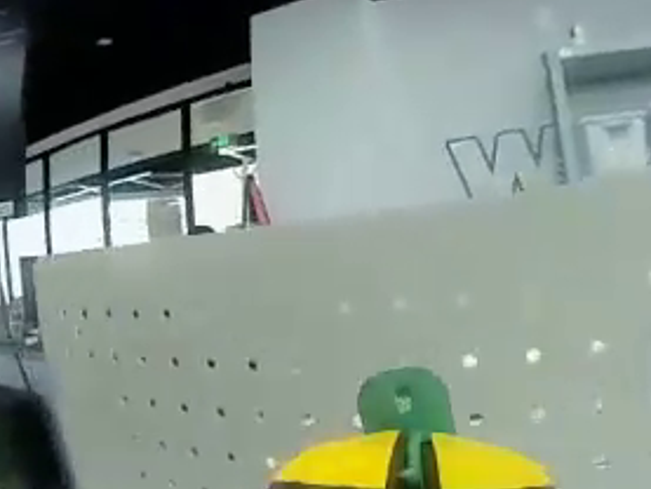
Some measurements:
Operator: Calculate the distance from the spot at (294, 1) to the spot at (172, 377). (in meters) Reply in plain English.
Robot: Best guess: 3.04 meters.
Operator: Camera-to-spot at (565, 130) range? (in meters) Reply in plain English.
Robot: Roughly 1.80 meters.
Operator: closest to cam between the spot at (398, 130) and the spot at (172, 377)? Reply in plain English.
Robot: That's the spot at (172, 377).
Operator: How far are the spot at (421, 177) and the spot at (398, 130) from each other? (in meters) Reply in plain English.
Robot: My estimate is 0.30 meters.
Operator: Estimate how far from the lens the spot at (294, 1) is. (in meters) Reply in plain English.
Robot: 2.85 meters from the camera.
Operator: How far apart are the spot at (565, 130) and the spot at (217, 161) in real space, point to point? (in meters) Reply in plain English.
Robot: I get 2.85 meters.
Operator: How far is the spot at (217, 161) from where the picture was taken? (in meters) Reply in plain English.
Robot: Estimated at 3.96 meters.
